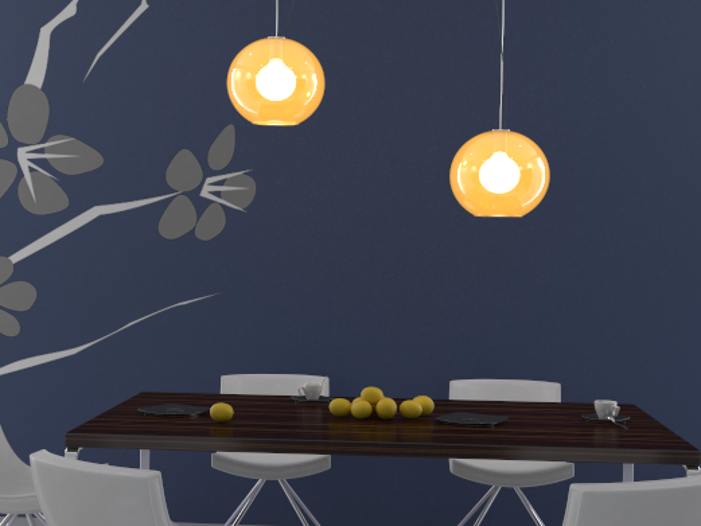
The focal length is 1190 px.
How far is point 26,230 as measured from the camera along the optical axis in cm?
599

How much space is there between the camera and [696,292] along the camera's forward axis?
5.83 m

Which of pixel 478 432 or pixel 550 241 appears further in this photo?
pixel 550 241

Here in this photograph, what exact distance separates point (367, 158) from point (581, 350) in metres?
1.41

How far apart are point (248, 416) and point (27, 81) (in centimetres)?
253

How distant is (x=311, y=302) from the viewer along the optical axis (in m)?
5.92

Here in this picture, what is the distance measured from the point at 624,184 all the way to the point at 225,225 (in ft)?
6.44

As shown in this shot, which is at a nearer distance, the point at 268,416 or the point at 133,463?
the point at 268,416

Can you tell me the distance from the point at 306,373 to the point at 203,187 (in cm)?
106

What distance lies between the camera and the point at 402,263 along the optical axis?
232 inches

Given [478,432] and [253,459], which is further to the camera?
[253,459]

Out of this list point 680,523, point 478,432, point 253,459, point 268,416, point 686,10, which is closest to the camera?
point 680,523

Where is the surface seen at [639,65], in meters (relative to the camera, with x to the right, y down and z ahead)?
(1.39, -0.95, 5.83)

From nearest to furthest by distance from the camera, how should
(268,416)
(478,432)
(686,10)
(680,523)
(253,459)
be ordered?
1. (680,523)
2. (478,432)
3. (268,416)
4. (253,459)
5. (686,10)

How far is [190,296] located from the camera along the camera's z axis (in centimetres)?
595

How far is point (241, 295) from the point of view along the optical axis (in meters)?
5.94

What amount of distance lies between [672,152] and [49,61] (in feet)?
10.2

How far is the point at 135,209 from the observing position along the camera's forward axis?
5.96 metres

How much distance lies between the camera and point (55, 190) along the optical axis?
235 inches

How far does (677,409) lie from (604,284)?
70cm

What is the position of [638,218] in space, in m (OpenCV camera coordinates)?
(1.39, -0.21, 5.84)

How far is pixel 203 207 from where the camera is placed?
5941 mm

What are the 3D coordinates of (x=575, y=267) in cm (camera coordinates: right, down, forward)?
(109, 2, 586)
